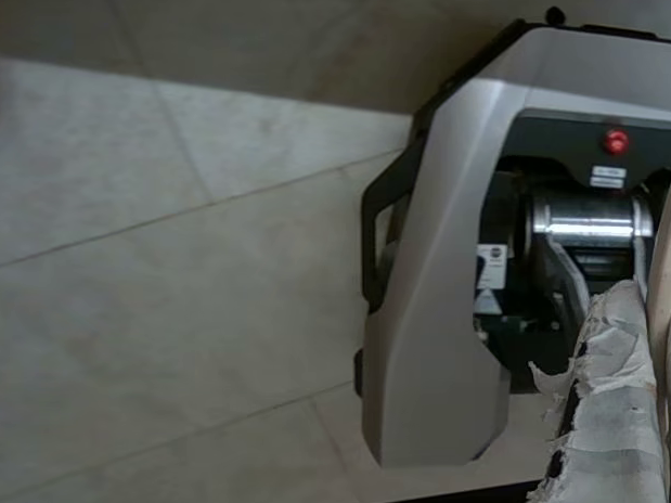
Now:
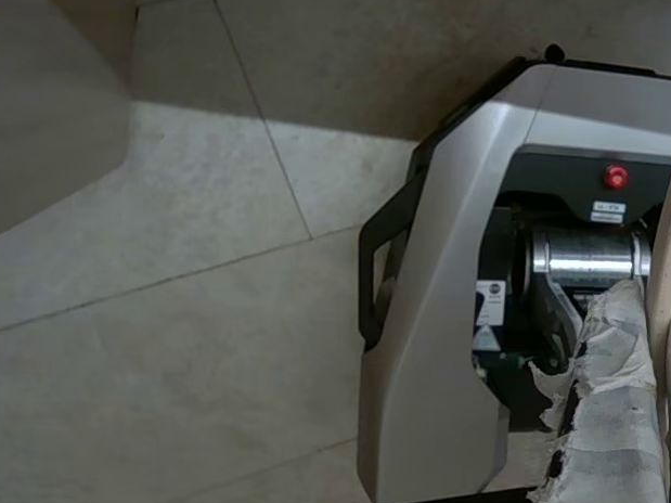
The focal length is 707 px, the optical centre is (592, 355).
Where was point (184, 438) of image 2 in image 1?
[96, 407]
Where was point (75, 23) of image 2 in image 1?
out of view
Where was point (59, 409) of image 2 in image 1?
out of view
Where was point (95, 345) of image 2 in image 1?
out of view
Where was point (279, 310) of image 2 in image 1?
[183, 277]
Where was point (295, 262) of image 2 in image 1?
[197, 228]
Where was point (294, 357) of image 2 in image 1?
[203, 325]
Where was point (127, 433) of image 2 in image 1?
[35, 401]
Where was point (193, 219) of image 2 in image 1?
[85, 184]
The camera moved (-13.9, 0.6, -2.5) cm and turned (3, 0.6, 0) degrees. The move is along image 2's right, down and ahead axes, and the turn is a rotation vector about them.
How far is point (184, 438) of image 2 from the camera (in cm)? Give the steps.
In image 1: (96, 407)
Lens distortion: small
With the camera's turn undone = (96, 407) rotated by (-3, -0.6, 0) degrees = (82, 445)
Disparity in x = 82 − 184 = -102 px
Pixels from centre = 82 − 592 = -510 px
Depth = (focal length × move right − pixels from centre × move ahead) ÷ disparity = (707 × (-13.9) − (-510) × (-2.5)) ÷ (-102) = (-9827.3 − 1275) ÷ (-102) = -11102.3 ÷ (-102) = 108.8 cm
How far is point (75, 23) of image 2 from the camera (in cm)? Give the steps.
In image 1: out of view, so can't triangulate
Estimated depth ≈ 65.2 cm
